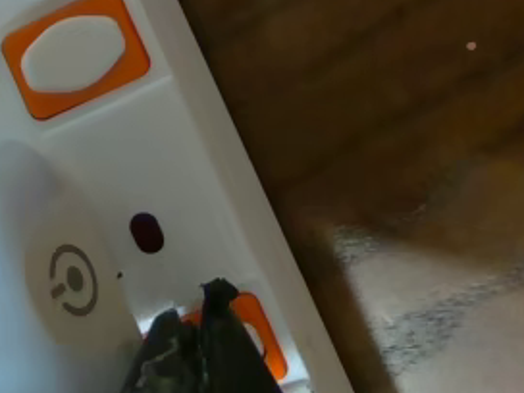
(1) How wide is the orange switch seen at <74, 56>, so I know how far to open the claw? Measure in centimeters.
Solution: 2.1 centimeters
(2) Along the viewing direction, how far away is the orange switch seen at <74, 56>? Measure in centimeters.
Solution: 10.2 centimeters
